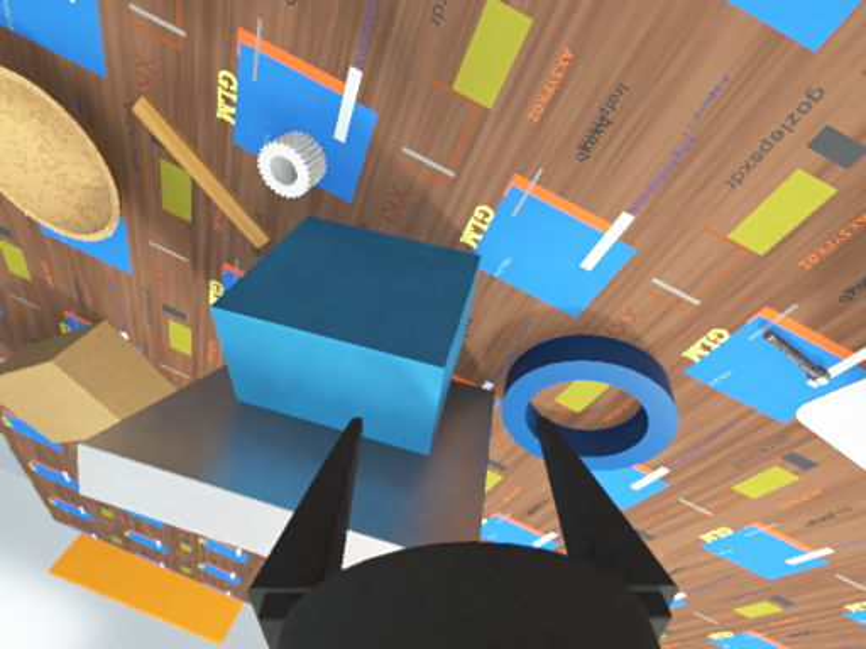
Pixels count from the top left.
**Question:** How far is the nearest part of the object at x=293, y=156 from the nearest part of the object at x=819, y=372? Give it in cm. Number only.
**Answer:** 25.6

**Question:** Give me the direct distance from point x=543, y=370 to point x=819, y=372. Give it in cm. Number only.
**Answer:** 14.7

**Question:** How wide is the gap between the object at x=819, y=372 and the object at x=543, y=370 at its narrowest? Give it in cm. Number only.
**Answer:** 5.3

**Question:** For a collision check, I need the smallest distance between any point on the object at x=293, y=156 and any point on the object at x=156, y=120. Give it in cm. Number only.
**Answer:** 4.3

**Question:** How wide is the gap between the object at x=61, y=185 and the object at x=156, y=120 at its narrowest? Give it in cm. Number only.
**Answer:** 2.5

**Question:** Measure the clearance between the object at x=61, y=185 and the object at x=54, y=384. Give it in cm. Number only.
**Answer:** 11.6

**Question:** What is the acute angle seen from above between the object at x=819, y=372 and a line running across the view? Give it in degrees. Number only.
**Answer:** 33

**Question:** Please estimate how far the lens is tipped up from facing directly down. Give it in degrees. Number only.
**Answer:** 42

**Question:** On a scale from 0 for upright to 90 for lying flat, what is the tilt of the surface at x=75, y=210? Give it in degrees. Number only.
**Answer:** 46

